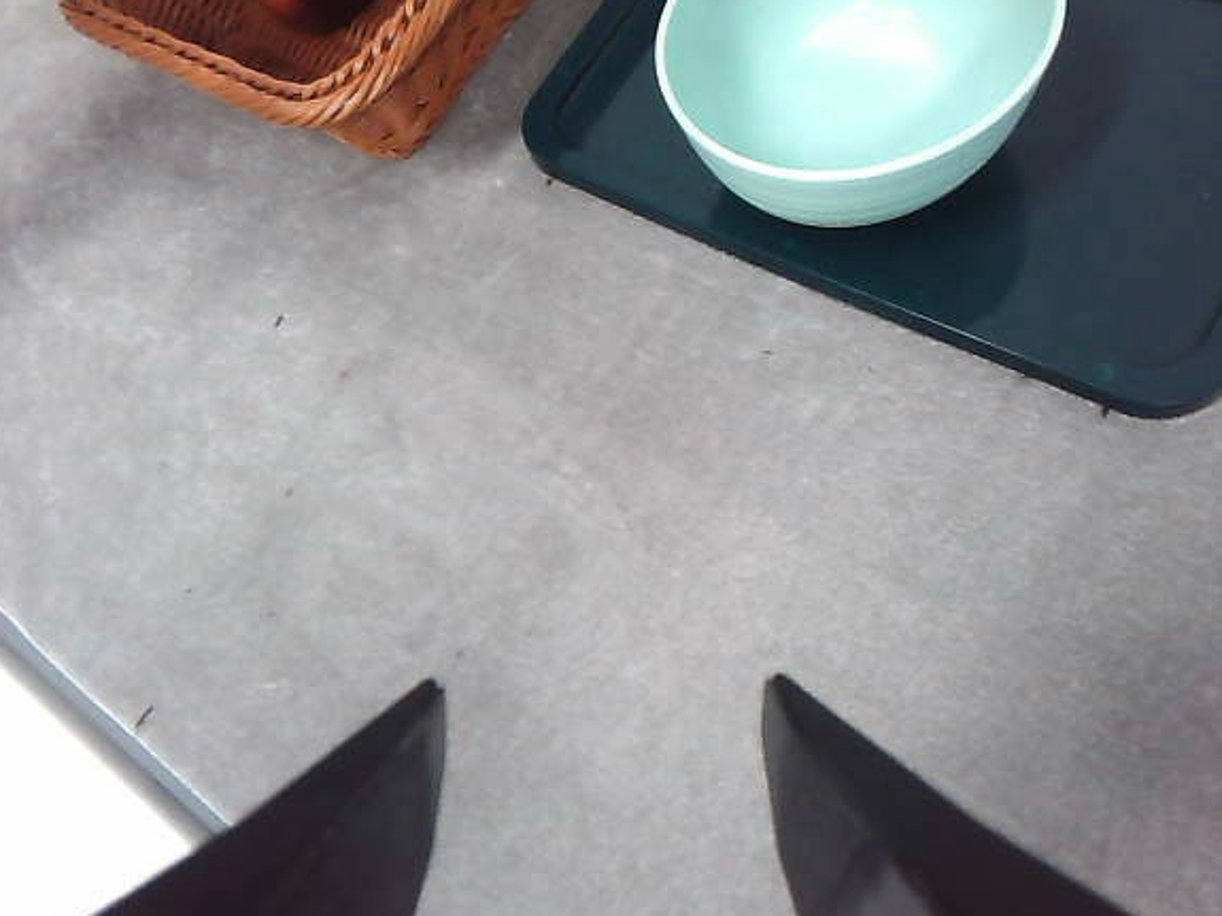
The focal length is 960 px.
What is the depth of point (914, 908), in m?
0.076
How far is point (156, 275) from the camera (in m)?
0.417
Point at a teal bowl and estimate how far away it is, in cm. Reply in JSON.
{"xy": [844, 98], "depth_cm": 34.9}
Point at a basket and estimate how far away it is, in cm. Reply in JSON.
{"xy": [377, 83], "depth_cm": 34.0}
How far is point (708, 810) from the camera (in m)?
0.275
